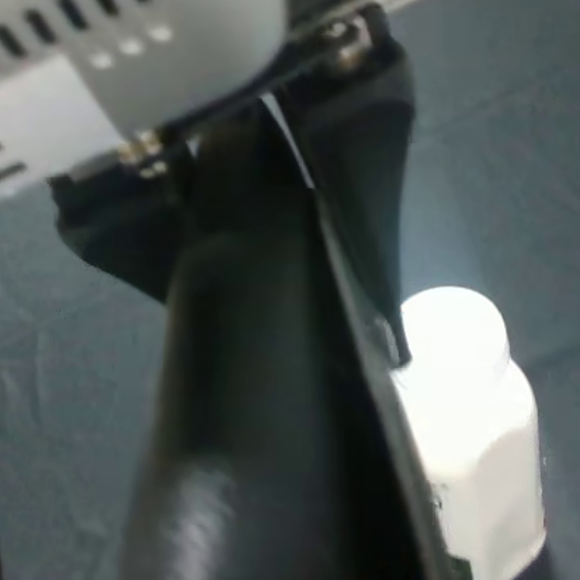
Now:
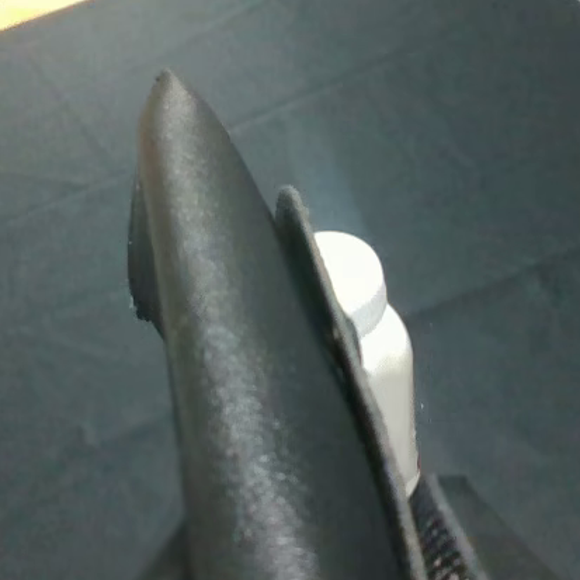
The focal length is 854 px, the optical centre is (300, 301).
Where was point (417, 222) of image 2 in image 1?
[529, 268]
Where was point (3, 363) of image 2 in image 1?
[128, 418]
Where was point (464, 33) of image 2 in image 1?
[569, 70]
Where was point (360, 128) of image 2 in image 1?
[466, 173]
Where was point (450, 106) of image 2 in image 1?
[558, 146]
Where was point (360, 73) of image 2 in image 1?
[463, 118]
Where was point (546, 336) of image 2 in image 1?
out of view
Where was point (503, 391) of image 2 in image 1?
out of view
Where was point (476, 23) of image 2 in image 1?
out of view
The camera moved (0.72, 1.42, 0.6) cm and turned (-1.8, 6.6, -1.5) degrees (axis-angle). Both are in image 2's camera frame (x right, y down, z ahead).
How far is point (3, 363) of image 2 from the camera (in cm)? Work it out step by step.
Match in image 1: (128, 418)
Lens distortion: small
With the camera's turn undone = (128, 418) rotated by (1.8, -6.6, 1.5) degrees = (21, 388)
Parallax in y = 388 − 363 = 25 px
Pixels from centre = 388 − 301 = 87 px
Depth = (focal length × move down − pixels from centre × move ahead) / parallax = (854 × 1.42 − 87 × 0.6) / 25 = (1212.68 − 52.2) / 25 = 1160.48 / 25 = 46.4 cm
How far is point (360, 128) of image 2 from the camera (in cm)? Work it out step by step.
Match in image 1: (466, 173)
Lens distortion: small
With the camera's turn undone = (466, 173) rotated by (1.8, -6.6, 1.5) degrees = (370, 151)
Parallax in y = 151 − 128 = 23 px
Pixels from centre = 151 − 301 = -150 px
Depth = (focal length × move down − pixels from centre × move ahead) / parallax = (854 × 1.42 − (-150) × 0.6) / 23 = (1212.68 − (-90)) / 23 = 1302.68 / 23 = 56.6 cm
